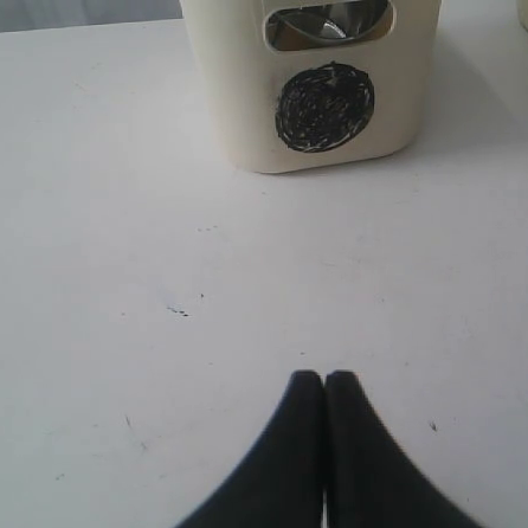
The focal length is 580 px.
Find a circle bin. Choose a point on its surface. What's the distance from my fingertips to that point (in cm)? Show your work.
Where the fingertips would meet: pixel (323, 413), depth ≈ 12.0 cm
Circle bin: pixel (315, 83), depth ≈ 36.4 cm
Ahead = object depth - fingertip depth = 36.4 - 12.0 = 24.4 cm
Right of the fingertips ≈ -0.1 cm
Down from the fingertips ≈ -14.1 cm
Straight-line distance = √(ahead² + right² + down²) = √(24.4² + (-0.1)² + (-14.1)²) = 28.2 cm
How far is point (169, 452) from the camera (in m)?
0.256
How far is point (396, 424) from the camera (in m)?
0.263
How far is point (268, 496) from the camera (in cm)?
7.3
